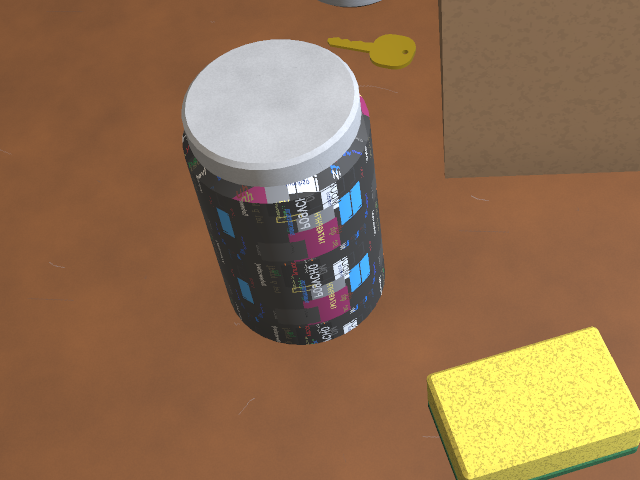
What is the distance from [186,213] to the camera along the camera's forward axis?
61.4 centimetres

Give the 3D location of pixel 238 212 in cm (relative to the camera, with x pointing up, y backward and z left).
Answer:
(1.2, -46.2, 3.6)

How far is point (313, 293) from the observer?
1.670 feet

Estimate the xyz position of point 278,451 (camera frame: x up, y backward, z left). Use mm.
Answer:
(-104, -517, 20)

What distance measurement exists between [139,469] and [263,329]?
9.3cm

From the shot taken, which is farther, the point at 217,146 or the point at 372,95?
the point at 372,95

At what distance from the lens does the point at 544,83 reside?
54.5cm

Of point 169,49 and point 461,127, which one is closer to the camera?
point 461,127

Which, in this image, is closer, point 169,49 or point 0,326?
point 0,326

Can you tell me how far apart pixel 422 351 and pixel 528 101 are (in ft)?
0.469

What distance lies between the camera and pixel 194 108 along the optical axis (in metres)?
0.462

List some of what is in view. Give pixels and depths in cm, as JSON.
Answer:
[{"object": "jar", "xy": [287, 188], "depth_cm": 45.0}, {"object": "sponge", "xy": [535, 410], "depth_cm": 48.3}]

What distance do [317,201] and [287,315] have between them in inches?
3.42

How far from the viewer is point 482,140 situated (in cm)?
58.2

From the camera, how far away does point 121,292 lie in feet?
1.920

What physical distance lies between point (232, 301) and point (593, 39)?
225 millimetres

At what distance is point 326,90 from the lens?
0.460 metres

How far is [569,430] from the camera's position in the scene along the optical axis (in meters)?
0.475
